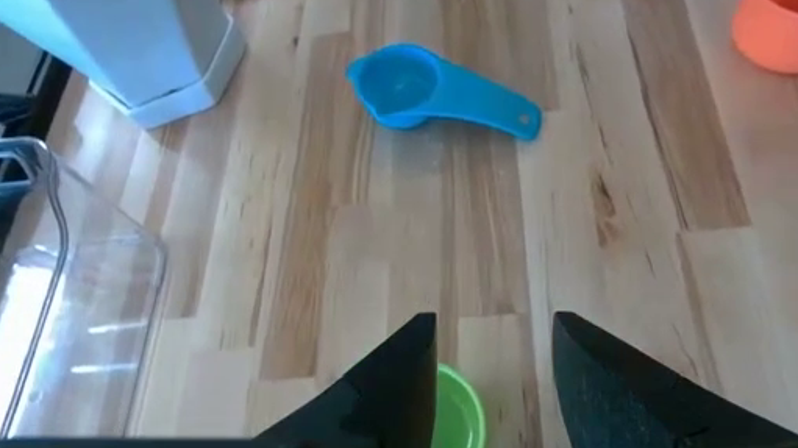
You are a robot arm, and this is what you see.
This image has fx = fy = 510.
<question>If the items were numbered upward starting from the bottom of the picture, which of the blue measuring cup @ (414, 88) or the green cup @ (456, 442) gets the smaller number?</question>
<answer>the green cup</answer>
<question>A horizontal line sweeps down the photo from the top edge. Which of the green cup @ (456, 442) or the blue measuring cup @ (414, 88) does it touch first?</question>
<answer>the blue measuring cup</answer>
